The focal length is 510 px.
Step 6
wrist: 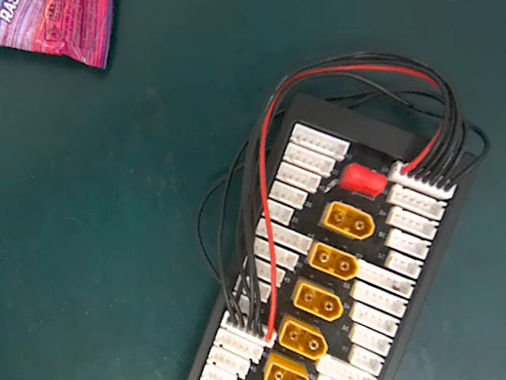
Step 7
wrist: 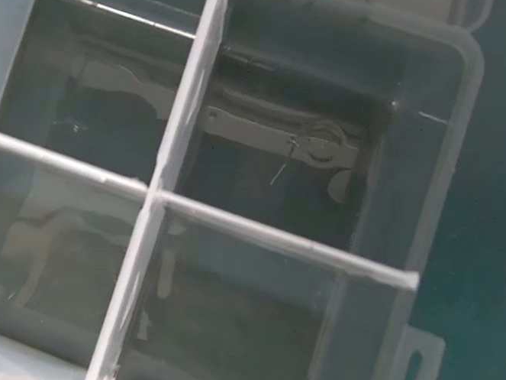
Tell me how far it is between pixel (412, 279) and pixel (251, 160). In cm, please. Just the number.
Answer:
7.4
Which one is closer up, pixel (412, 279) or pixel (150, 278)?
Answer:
pixel (412, 279)
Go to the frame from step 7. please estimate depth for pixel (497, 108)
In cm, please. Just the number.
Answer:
21.1
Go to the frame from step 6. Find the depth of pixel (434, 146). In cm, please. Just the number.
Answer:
18.5
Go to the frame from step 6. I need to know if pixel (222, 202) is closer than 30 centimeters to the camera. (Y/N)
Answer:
Y
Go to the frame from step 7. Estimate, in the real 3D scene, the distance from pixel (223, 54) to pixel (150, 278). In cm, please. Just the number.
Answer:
8.2
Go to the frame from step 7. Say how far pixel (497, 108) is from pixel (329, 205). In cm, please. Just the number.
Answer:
7.0
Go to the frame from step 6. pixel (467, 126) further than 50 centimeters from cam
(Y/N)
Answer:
N
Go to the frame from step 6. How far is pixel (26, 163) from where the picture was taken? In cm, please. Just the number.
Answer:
21.3
